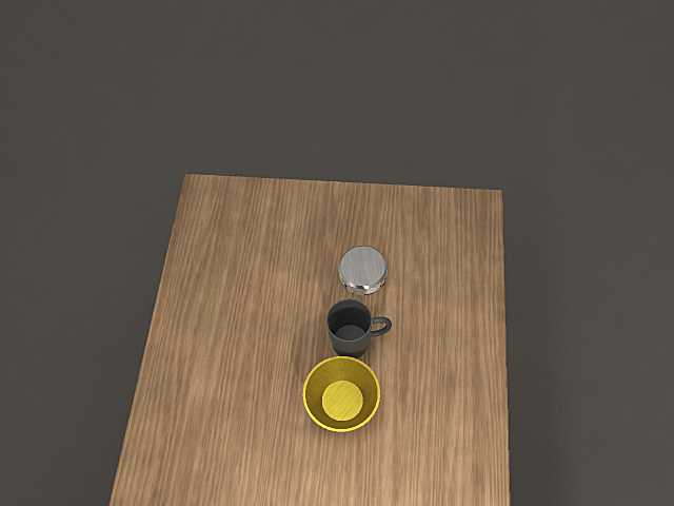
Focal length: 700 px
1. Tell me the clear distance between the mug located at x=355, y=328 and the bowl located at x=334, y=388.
0.008 m
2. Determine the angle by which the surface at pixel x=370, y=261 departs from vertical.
90 degrees
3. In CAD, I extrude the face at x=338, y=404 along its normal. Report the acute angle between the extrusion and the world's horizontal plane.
90 degrees
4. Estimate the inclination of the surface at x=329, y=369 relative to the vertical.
30 degrees
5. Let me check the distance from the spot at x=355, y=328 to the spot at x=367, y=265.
0.111 m
